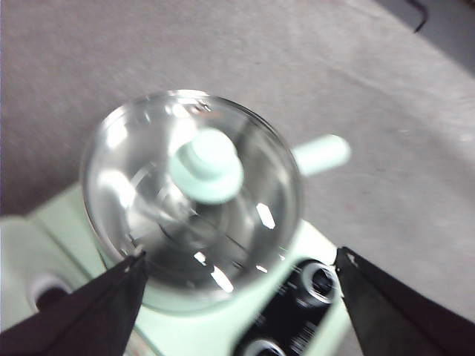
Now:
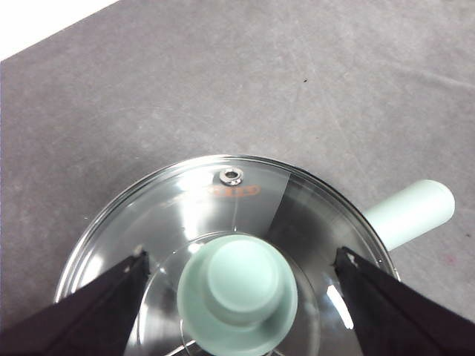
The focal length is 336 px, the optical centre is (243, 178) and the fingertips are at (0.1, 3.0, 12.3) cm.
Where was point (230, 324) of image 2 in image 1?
[203, 176]
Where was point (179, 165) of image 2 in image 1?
[168, 94]
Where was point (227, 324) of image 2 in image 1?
[201, 179]
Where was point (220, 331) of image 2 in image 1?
[196, 182]
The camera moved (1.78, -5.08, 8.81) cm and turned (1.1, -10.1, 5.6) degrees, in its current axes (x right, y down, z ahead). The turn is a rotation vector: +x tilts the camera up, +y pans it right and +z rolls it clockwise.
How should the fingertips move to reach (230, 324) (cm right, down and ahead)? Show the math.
In image 1: (203, 176)
Lens distortion: small
Without the rotation = (203, 176) rotated by (-1.1, 10.1, -5.6) degrees = (263, 183)
Shift in y = 183 − 324 = -141 px
Pixels from centre = 183 − 178 = 5 px
Depth = (focal length × move down − pixels from centre × move ahead) ÷ shift = (336 × (-5.08) − 5 × 8.81) ÷ (-141) = (-1706.88 − 44.05) ÷ (-141) = -1750.93 ÷ (-141) = 12.4 cm
Right of the camera = (x − centre x) × depth ÷ focal length = (230 − 243) × 12.4 ÷ 336 = -0.5 cm
Down from the camera = (y − centre y) × depth ÷ focal length = (324 − 178) × 12.4 ÷ 336 = 5.4 cm
From the fingertips = (right, down, depth) − fingertips = (-0.5, 5.4, 12.4) − (0.1, 3.0, 12.3) = (-0.6, 2.4, 0.1) cm
Between the fingers? no
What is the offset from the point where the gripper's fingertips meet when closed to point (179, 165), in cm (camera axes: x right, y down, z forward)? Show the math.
In image 1: (168, 94)
Lens distortion: small
Without the rotation = (168, 94) rotated by (-1.1, 10.1, -5.6) degrees = (221, 107)
Shift in y = 107 − 165 = -58 px
Pixels from centre = 107 − 178 = -71 px
Depth = (focal length × move down − pixels from centre × move ahead) ÷ shift = (336 × (-5.08) − (-71) × 8.81) ÷ (-58) = (-1706.88 − (-625.51)) ÷ (-58) = -1081.37 ÷ (-58) = 18.6 cm
Right of the camera = (x − centre x) × depth ÷ focal length = (179 − 243) × 18.6 ÷ 336 = -3.5 cm
Down from the camera = (y − centre y) × depth ÷ focal length = (165 − 178) × 18.6 ÷ 336 = -0.7 cm
From the fingertips = (right, down, depth) − fingertips = (-3.5, -0.7, 18.6) − (0.1, 3.0, 12.3) = (-3.6, -3.7, 6.3) cm
Between the fingers? no
